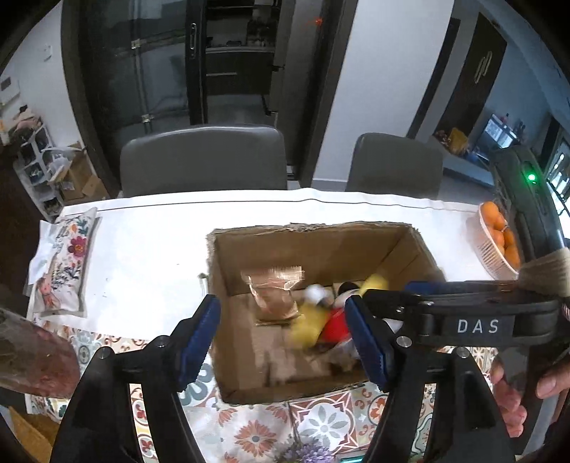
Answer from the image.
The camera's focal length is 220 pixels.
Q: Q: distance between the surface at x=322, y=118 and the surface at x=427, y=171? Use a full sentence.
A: Between the surface at x=322, y=118 and the surface at x=427, y=171, the distance is 778 mm.
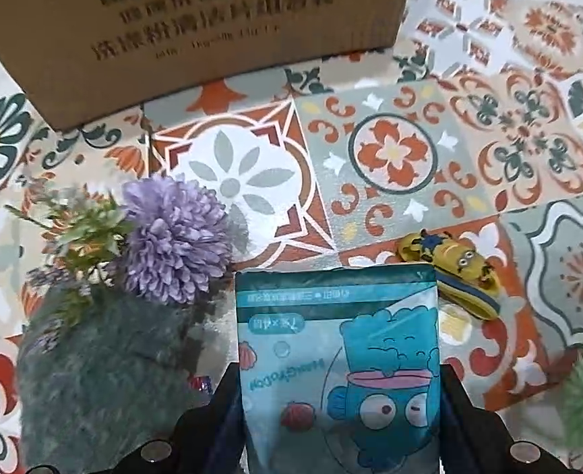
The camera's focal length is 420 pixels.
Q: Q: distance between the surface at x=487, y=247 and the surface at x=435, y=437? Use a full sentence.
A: Between the surface at x=487, y=247 and the surface at x=435, y=437, the distance is 139 mm.
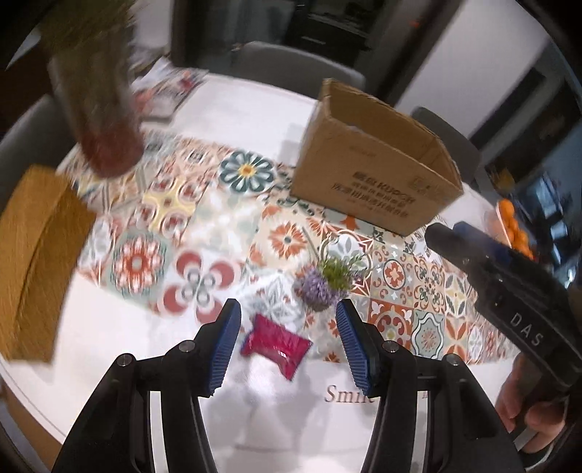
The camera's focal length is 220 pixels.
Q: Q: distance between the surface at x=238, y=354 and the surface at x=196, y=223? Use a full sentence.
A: Between the surface at x=238, y=354 and the surface at x=196, y=223, the distance is 179 mm.
